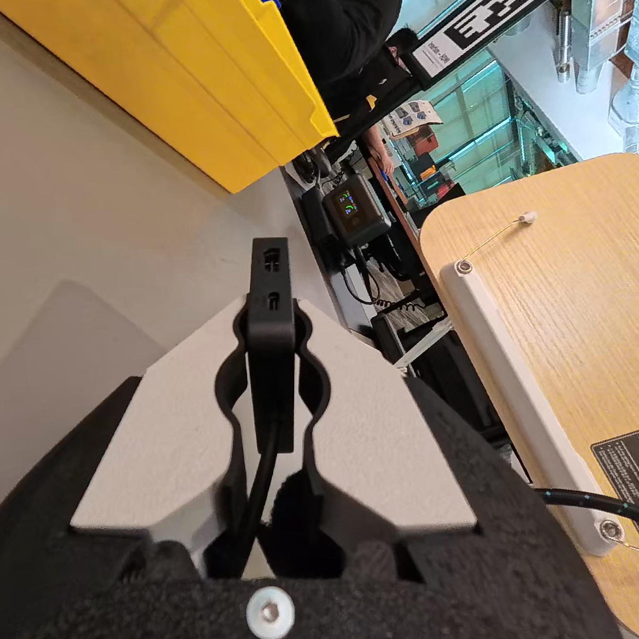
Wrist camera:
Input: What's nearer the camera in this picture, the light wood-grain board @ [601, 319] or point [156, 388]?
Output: Point [156, 388]
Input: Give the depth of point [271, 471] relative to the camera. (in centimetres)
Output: Approx. 10.7 centimetres
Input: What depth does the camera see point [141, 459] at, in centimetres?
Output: Approx. 7.0 centimetres
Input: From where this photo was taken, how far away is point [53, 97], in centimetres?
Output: Approx. 20.8 centimetres
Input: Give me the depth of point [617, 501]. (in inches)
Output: Approx. 7.1 inches
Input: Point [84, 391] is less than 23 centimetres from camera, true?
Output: Yes
